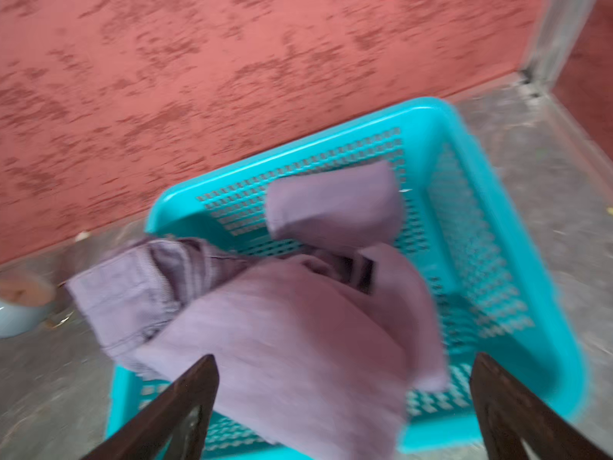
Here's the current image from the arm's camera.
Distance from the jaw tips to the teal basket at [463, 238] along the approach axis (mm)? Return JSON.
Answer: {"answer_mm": 155}
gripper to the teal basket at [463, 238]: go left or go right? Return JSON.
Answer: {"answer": "right"}
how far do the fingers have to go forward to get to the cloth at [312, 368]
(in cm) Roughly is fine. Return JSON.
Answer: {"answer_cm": 4}
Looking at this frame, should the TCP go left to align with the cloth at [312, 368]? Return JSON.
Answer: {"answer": true}
